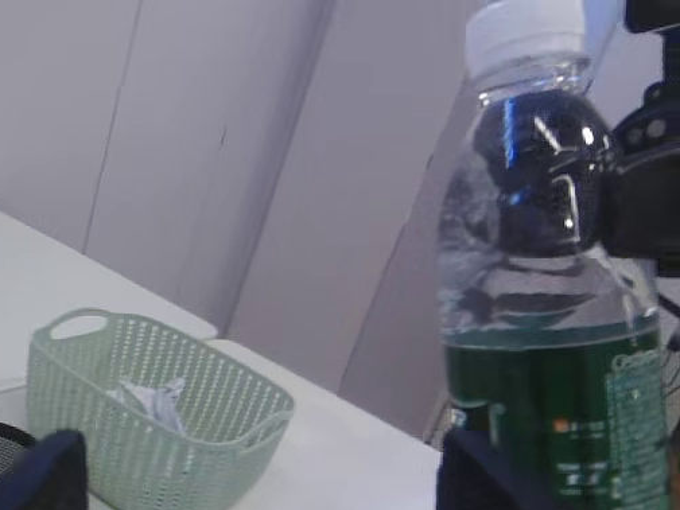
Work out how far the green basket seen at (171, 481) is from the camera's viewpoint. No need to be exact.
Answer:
around 47 cm
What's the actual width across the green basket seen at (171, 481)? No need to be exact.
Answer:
around 21 cm
